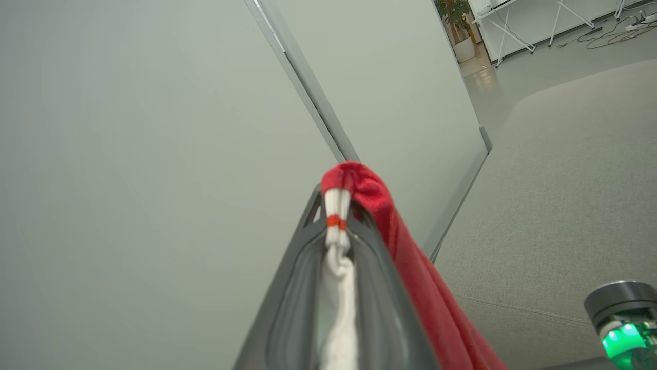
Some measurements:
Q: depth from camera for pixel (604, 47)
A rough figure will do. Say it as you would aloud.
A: Two hundred nineteen centimetres.
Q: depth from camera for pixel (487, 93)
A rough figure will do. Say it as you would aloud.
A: Two hundred eighty-six centimetres.
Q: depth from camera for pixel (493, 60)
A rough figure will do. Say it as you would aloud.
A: Three hundred sixty-two centimetres.
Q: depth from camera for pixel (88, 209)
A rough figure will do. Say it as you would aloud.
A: Thirty-eight centimetres.
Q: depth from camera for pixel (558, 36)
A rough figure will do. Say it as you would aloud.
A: Two hundred ninety-five centimetres.
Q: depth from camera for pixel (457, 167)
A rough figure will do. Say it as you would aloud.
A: One hundred eighteen centimetres.
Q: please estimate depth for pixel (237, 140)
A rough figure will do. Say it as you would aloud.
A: Fifty-five centimetres.
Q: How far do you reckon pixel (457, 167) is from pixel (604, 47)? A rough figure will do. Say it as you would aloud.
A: Two hundred fifty-four centimetres.
